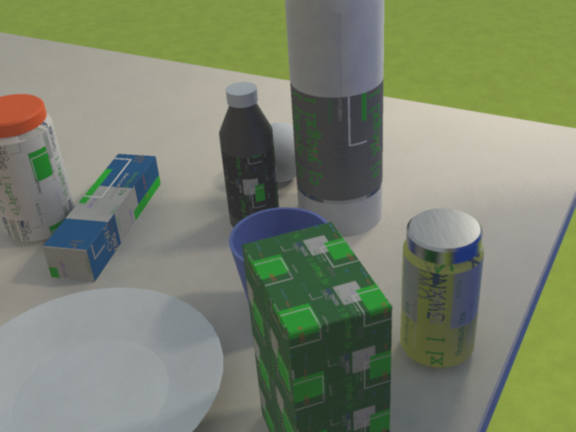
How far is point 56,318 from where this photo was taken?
0.669 metres

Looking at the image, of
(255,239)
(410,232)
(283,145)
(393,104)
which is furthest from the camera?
(393,104)

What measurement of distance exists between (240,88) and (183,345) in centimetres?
25.0

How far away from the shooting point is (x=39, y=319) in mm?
665

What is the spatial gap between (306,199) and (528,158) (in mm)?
284

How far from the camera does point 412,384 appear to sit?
1.972ft

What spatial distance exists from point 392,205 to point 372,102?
0.490 ft

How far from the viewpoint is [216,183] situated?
870 mm

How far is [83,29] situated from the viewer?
3839 mm

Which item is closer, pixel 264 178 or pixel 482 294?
pixel 482 294

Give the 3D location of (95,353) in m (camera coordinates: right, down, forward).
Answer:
(-0.164, 0.117, 0.647)

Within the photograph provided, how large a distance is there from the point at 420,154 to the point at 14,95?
0.454 metres

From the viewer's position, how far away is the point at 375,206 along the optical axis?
0.769m

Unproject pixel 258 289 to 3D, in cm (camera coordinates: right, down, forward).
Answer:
(-1.8, 4.6, 47.5)

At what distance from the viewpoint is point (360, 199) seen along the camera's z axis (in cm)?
74.9

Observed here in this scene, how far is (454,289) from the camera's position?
22.11 inches

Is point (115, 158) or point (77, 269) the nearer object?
point (77, 269)
